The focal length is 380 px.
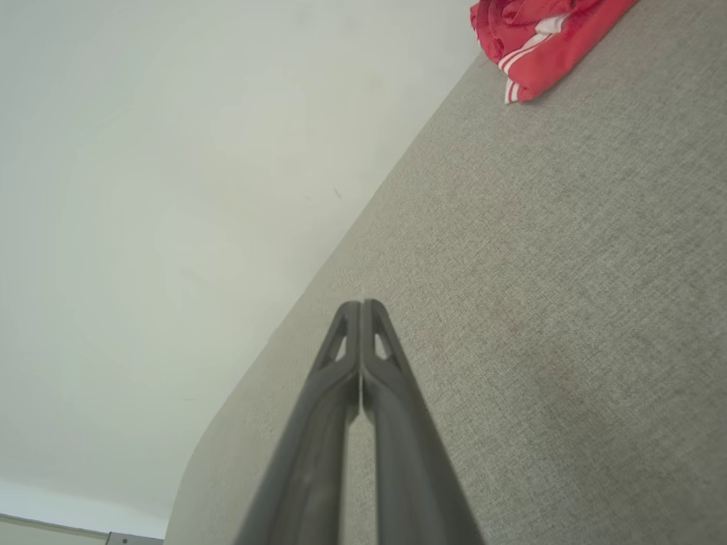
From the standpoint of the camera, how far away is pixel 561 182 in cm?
21.2

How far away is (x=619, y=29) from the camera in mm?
240

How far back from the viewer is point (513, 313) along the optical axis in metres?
0.191

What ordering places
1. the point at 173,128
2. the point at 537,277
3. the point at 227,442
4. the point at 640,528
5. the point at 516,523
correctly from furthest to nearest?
the point at 173,128 > the point at 227,442 > the point at 537,277 > the point at 516,523 > the point at 640,528

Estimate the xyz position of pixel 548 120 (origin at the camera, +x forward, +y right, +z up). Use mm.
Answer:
(254, 123, 100)

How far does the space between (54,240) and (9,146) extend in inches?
5.64

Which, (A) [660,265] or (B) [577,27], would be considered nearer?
(A) [660,265]

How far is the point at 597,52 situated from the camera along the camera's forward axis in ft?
0.813

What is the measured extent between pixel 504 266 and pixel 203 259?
55.5 cm

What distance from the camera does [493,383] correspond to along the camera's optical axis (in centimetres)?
18.0

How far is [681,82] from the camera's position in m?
0.178

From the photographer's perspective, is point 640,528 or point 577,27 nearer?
point 640,528

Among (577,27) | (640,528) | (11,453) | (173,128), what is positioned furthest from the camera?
(11,453)

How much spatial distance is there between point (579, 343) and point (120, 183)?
64.4cm

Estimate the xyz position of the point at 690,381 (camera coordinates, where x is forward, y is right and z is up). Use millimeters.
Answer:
(118, 109, -36)

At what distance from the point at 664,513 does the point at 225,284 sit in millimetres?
660

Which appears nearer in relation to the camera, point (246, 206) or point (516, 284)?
point (516, 284)

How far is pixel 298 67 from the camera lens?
0.537 metres

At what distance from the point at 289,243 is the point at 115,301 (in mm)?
325

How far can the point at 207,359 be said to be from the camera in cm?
73.8

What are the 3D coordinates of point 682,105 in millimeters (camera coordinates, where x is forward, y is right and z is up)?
(171, 147, 77)

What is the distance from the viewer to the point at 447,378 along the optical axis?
207mm

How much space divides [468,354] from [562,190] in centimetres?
10.4
